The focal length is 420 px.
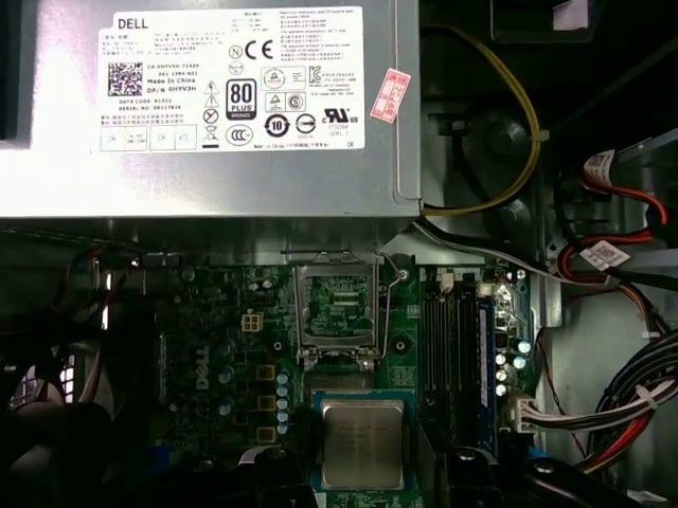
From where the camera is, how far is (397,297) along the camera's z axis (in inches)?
10.07

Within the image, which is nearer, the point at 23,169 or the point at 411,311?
the point at 23,169

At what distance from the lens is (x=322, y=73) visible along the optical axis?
12.0 cm

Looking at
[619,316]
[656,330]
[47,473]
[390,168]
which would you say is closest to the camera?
[390,168]

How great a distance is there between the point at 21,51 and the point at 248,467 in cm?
13.3

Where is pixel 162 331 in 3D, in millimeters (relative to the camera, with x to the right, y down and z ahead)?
(-109, 45, 260)

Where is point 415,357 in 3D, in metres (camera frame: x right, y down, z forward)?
(0.048, 0.059, 0.256)

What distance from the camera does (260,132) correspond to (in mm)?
120

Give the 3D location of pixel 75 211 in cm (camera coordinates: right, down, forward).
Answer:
(-7.5, -1.4, 11.9)

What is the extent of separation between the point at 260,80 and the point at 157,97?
0.099 ft

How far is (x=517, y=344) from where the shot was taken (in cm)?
24.8

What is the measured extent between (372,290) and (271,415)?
0.097 metres

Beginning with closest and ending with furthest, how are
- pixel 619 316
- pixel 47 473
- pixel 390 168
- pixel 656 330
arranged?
pixel 390 168, pixel 47 473, pixel 656 330, pixel 619 316

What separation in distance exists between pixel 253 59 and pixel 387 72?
0.127 feet

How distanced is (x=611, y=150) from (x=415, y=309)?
0.131 metres

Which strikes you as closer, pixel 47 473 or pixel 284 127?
pixel 284 127

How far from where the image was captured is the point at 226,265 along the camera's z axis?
26.1 centimetres

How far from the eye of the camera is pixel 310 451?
132mm

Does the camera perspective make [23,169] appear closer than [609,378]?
Yes

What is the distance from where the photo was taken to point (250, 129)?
12.0 cm

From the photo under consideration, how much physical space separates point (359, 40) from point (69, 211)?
0.318ft

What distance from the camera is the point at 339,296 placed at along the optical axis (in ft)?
0.847

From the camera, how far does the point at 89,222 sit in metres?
0.129
